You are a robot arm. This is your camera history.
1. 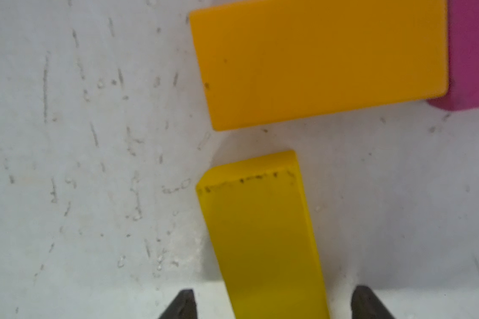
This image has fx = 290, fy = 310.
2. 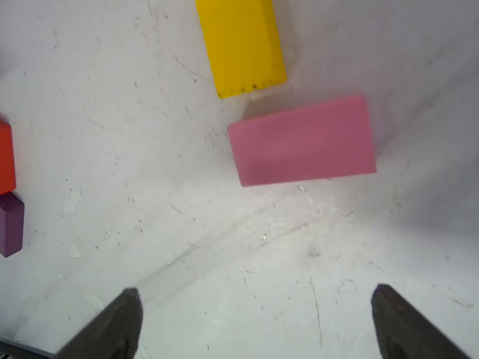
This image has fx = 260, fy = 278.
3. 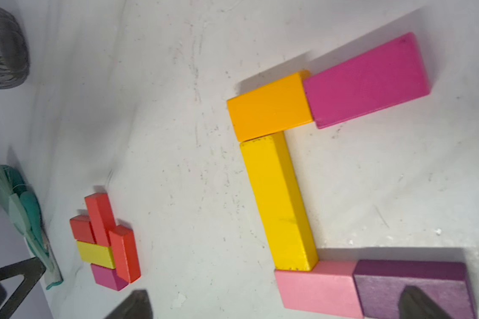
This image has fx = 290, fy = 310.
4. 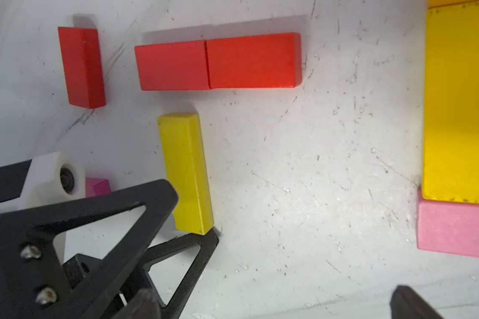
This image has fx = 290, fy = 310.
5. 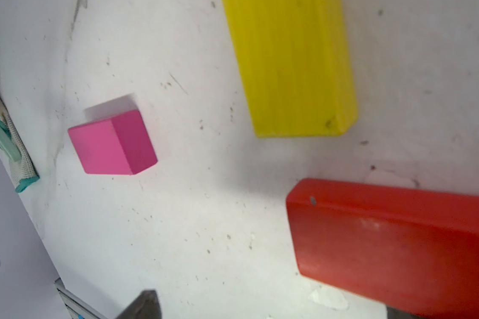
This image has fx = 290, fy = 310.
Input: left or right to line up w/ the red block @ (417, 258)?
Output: right
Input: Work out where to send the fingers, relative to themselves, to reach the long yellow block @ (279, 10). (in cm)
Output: right: 0.1, up: 8.3, forward: 1.3
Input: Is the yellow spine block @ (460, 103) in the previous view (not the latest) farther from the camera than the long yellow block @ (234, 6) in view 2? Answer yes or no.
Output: yes
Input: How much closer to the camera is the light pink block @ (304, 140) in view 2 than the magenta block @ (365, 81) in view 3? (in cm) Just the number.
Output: 3.6
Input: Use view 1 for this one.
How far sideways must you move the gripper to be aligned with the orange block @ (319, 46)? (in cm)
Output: right: 1.1
